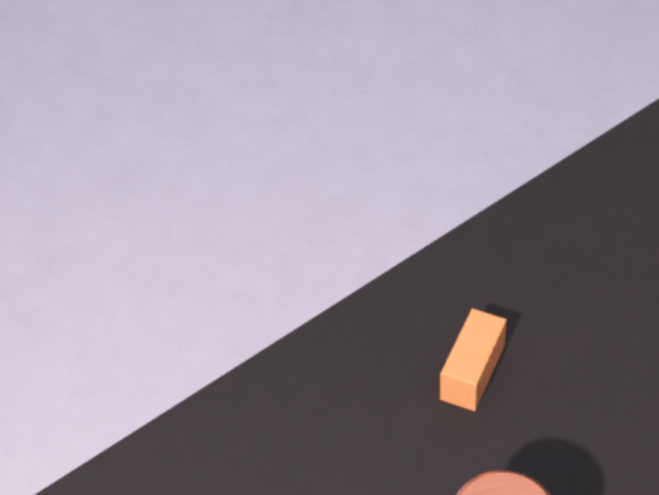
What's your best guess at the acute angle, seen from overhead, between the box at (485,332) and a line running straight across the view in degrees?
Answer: 65°.
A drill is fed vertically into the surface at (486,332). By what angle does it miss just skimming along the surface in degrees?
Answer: 90°.
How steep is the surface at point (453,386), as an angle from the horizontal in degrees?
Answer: 90°.
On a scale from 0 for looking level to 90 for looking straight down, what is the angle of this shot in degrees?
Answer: 48°.
